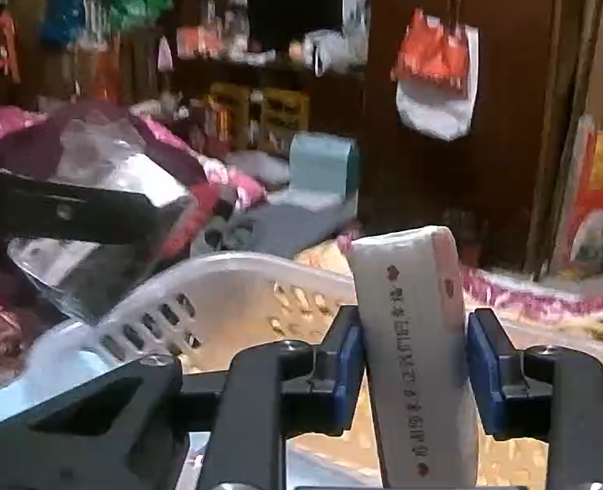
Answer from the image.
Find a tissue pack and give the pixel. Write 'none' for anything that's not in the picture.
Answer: (420,358)
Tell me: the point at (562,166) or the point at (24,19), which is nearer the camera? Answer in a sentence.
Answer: Of the point at (562,166) and the point at (24,19), the camera is closer to the point at (562,166).
